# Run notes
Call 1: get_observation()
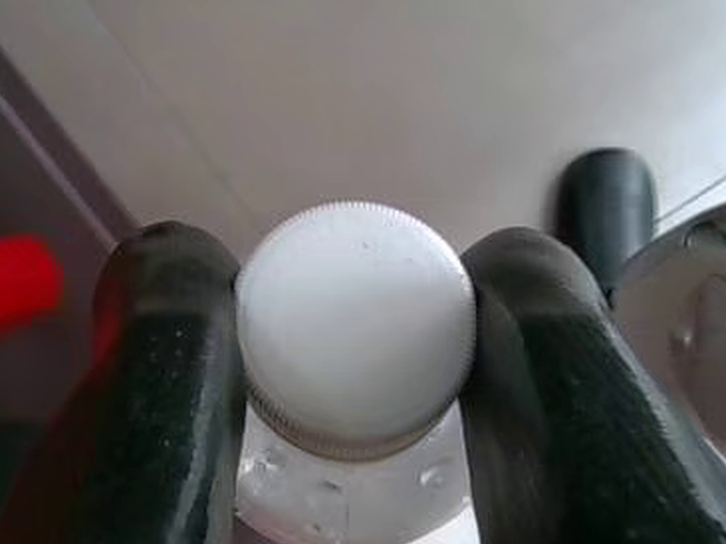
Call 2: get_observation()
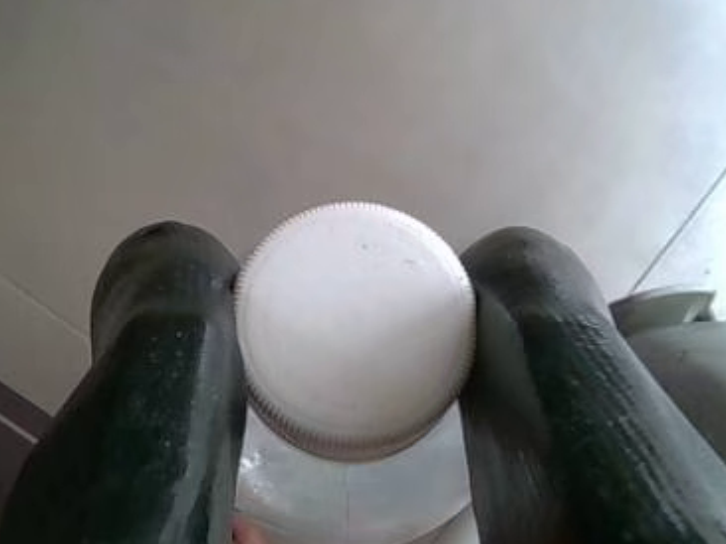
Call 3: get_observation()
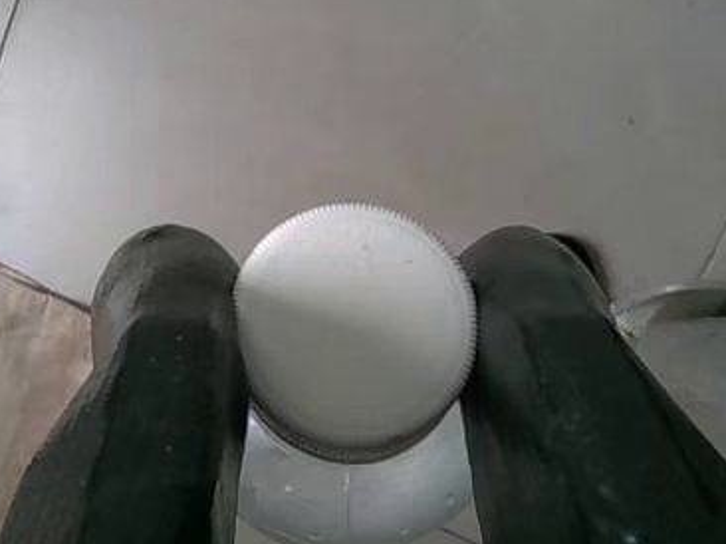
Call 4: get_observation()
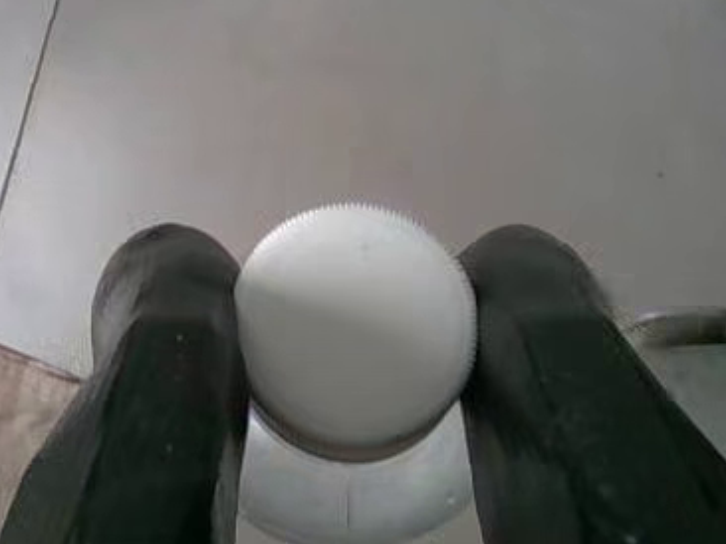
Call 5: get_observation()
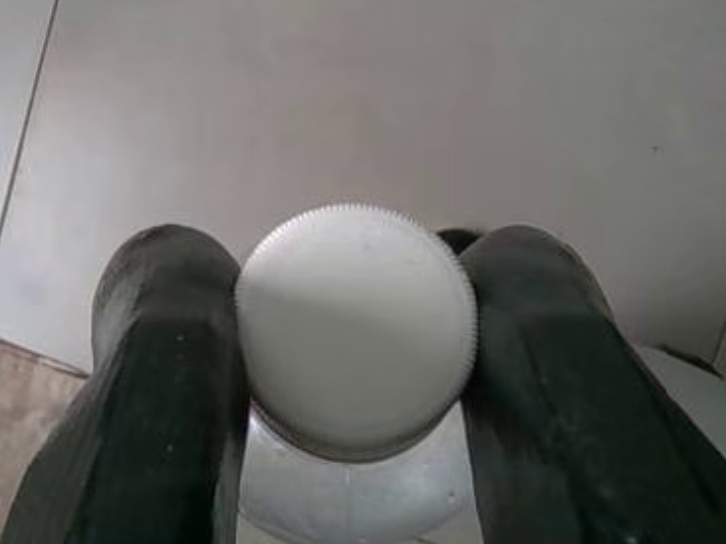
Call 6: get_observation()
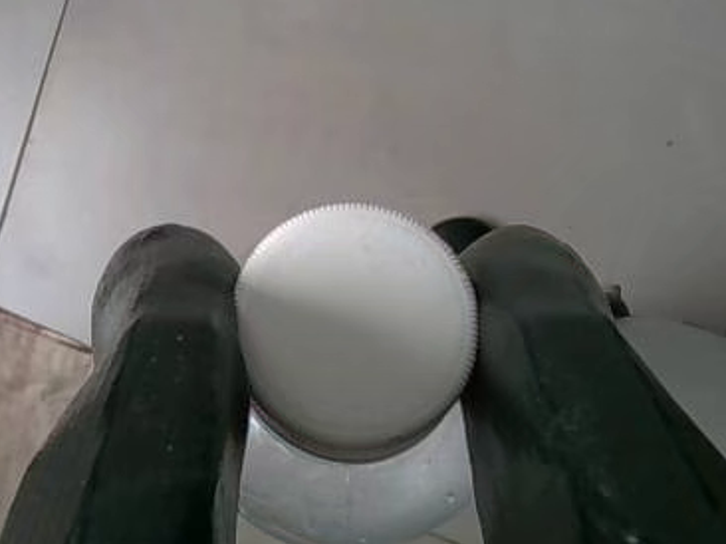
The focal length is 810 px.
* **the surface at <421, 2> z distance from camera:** 63.4 cm
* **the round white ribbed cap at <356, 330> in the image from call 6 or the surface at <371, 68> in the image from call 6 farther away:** The surface at <371, 68> in the image from call 6
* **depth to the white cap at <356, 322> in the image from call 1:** 8.7 cm
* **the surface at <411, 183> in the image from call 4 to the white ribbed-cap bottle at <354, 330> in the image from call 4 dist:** 57.6 cm
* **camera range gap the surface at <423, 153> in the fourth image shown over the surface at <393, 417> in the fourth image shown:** 56.6 cm
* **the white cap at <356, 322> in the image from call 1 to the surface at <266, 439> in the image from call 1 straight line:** 2.1 cm
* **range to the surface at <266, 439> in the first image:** 9.7 cm
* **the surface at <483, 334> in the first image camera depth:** 8.7 cm
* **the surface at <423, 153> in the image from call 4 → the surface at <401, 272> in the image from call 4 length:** 57.3 cm
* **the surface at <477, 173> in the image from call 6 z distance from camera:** 65.2 cm
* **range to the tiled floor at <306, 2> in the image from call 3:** 63.0 cm
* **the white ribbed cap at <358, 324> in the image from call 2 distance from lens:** 8.6 cm
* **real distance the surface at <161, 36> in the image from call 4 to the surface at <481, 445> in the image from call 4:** 62.0 cm
